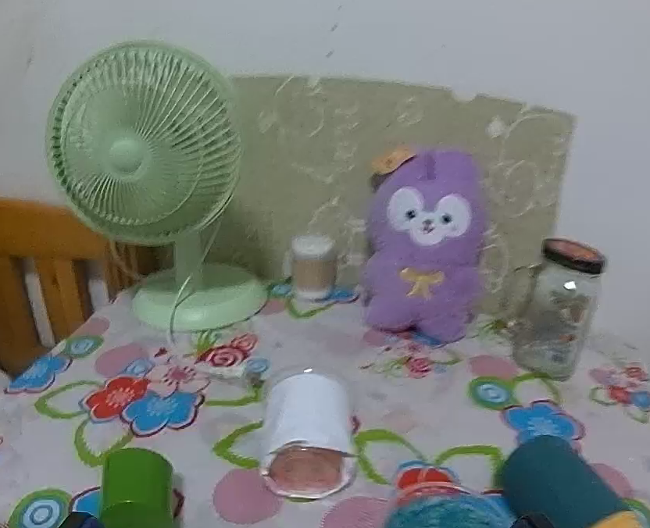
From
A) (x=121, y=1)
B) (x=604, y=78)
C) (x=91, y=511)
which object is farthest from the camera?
(x=121, y=1)

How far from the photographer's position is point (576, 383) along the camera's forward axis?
0.475 m

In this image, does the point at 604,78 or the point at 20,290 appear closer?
the point at 604,78

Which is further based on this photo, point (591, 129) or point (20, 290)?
point (20, 290)

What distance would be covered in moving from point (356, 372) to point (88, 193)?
333 millimetres

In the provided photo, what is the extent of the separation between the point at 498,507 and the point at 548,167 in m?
0.416

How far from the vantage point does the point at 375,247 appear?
56.9 cm

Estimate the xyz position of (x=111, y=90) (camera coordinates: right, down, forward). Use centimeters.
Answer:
(-20.2, -18.2, 42.2)

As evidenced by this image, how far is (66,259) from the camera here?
715 mm

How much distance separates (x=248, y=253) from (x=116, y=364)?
26.9 centimetres

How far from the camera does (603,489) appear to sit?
10.03 inches

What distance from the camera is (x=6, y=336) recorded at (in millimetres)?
821

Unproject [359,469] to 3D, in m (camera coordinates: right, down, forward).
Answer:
(0.028, 0.156, 0.344)

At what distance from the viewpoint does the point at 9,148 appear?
70.1 cm

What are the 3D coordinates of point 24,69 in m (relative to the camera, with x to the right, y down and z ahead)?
(-0.481, -0.358, 0.646)

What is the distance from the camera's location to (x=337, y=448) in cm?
29.8

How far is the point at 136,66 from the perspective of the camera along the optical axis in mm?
415

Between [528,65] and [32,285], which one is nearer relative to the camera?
[528,65]

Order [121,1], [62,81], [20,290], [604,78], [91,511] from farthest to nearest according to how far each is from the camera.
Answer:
[20,290]
[62,81]
[121,1]
[604,78]
[91,511]

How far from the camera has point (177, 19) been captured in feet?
1.915

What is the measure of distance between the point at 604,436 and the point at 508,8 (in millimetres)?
491

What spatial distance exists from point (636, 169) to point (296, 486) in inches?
21.69

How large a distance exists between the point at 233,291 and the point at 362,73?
0.317 m
